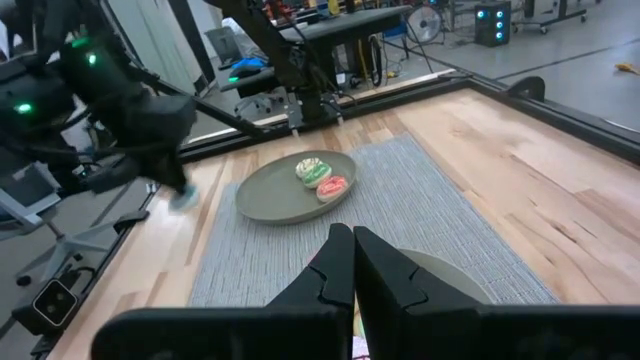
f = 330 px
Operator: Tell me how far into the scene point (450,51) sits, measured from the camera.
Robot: 4172 mm
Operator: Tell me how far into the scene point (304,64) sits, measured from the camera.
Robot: 670 mm
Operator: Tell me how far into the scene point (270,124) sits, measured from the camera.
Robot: 798 mm
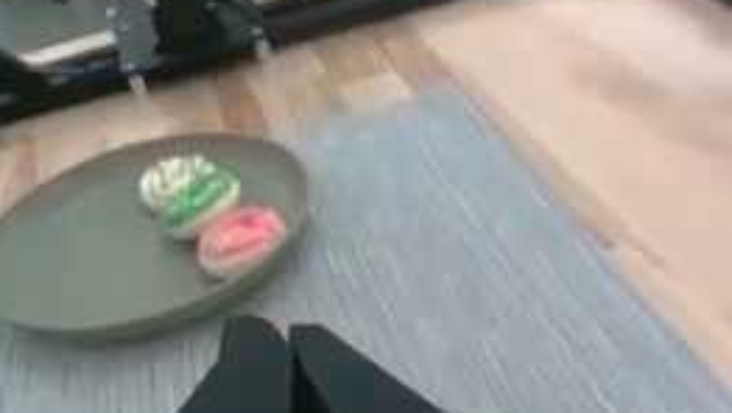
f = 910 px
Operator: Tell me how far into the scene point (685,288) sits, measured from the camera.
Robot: 424 mm
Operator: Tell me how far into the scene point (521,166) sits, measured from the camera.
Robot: 530 mm
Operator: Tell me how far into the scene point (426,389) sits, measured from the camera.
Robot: 389 mm
